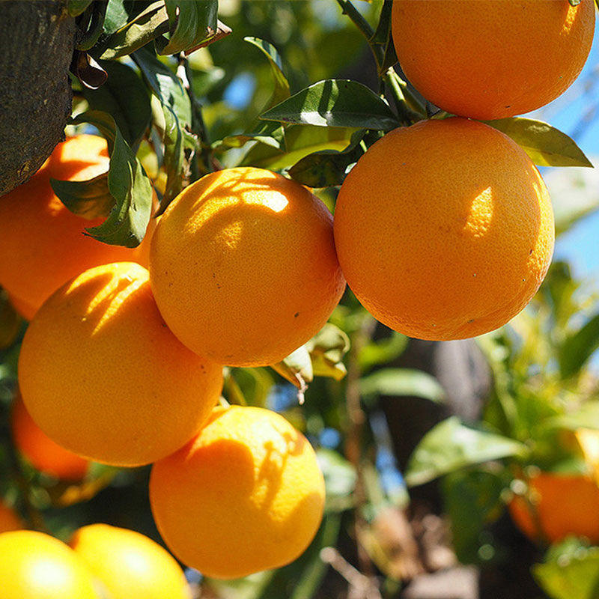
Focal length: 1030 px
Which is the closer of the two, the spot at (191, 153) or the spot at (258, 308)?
The spot at (258, 308) is closest.
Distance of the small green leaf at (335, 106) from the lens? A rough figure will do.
The camera is 379 mm from the small green leaf at (335, 106).
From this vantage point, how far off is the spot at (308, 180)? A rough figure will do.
397 mm.
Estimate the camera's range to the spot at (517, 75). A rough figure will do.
Its depth is about 353 mm.
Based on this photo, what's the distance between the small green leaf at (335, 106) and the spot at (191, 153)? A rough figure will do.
I'd say 74 mm.
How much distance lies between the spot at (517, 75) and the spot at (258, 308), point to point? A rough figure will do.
Roughly 121 mm.
